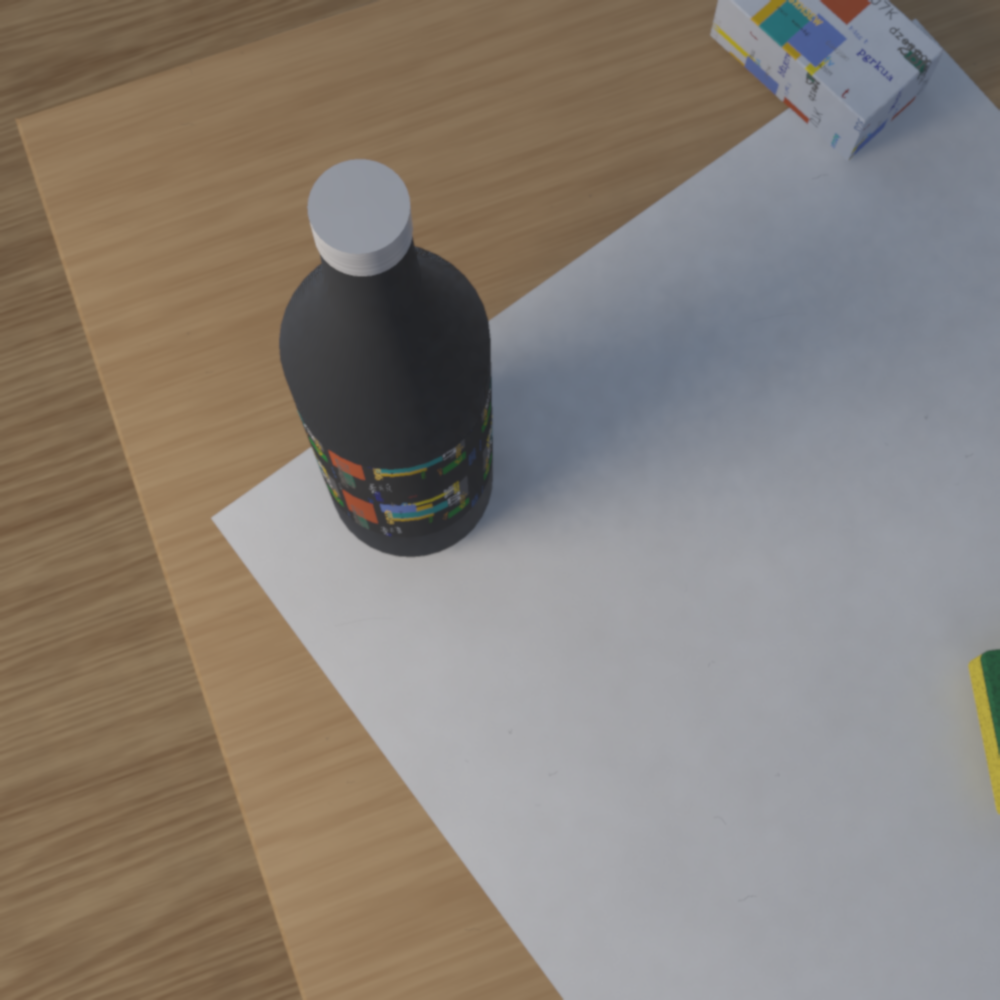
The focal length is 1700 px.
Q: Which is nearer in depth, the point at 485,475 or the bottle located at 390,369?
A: the bottle located at 390,369
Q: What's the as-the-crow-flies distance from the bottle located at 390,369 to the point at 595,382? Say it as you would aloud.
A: twenty-four centimetres
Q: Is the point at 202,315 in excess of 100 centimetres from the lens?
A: no
